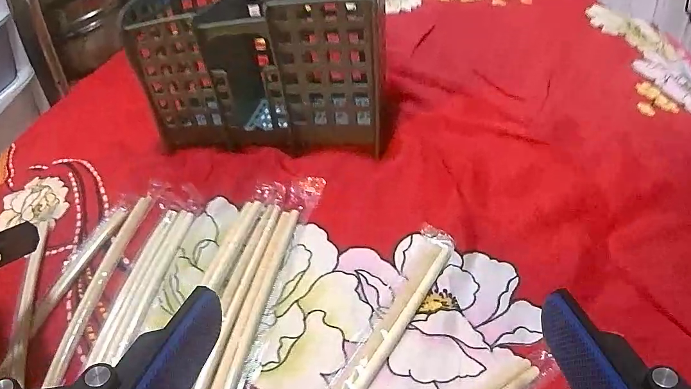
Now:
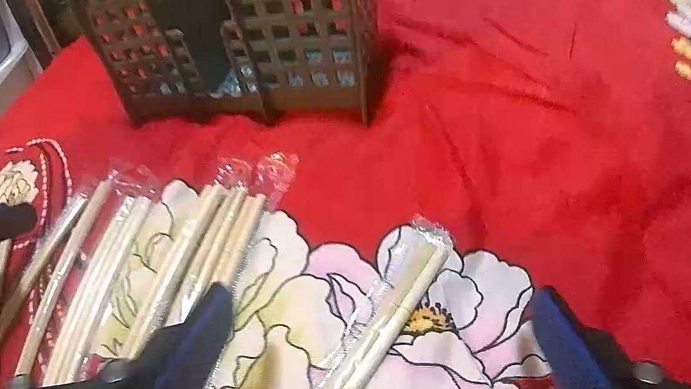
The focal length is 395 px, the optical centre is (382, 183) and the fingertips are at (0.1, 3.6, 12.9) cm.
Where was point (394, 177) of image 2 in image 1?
[405, 197]
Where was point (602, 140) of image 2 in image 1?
[571, 166]
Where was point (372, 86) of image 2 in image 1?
[384, 126]
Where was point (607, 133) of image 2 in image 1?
[576, 161]
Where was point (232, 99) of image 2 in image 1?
[264, 132]
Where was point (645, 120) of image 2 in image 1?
[608, 150]
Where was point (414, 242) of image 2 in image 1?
[423, 245]
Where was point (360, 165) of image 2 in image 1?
[376, 188]
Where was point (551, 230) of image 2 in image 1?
[531, 235]
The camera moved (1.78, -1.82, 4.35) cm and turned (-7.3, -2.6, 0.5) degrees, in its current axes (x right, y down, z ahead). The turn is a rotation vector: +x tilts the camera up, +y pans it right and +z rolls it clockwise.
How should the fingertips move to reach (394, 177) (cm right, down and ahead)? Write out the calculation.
Same point in image 1: (405, 197)
Lens distortion: small
Corrected for the turn = (405, 197) rotated by (7.3, 2.6, -0.5) degrees = (423, 146)
Shift in y = 146 − 177 = -31 px
Pixels from centre = 146 − 183 = -37 px
Depth = (focal length × move down − pixels from centre × move ahead) ÷ shift = (395 × (-1.82) − (-37) × 4.35) ÷ (-31) = (-718.9 − (-160.95)) ÷ (-31) = -557.95 ÷ (-31) = 18.0 cm
Right of the camera = (x − centre x) × depth ÷ focal length = (394 − 382) × 18.0 ÷ 395 = 0.5 cm
Down from the camera = (y − centre y) × depth ÷ focal length = (177 − 183) × 18.0 ÷ 395 = -0.3 cm
Offset = (right, down, depth) − fingertips = (0.5, -0.3, 18.0) − (0.1, 3.6, 12.9) = (0.4, -3.9, 5.1) cm
If I closed now, would that point be between the fingertips? no
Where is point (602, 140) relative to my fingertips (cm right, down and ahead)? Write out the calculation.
Same point in image 1: (571, 166)
Lens distortion: too large to triangulate
Depth by eye ≈ 17.6 cm
Right of the camera ≈ 11.1 cm
Down from the camera ≈ -2.2 cm
Offset = (right, down, depth) − fingertips = (11.1, -2.2, 17.6) − (0.1, 3.6, 12.9) = (11.0, -5.8, 4.7) cm
If I closed now, would that point be between the fingertips? no
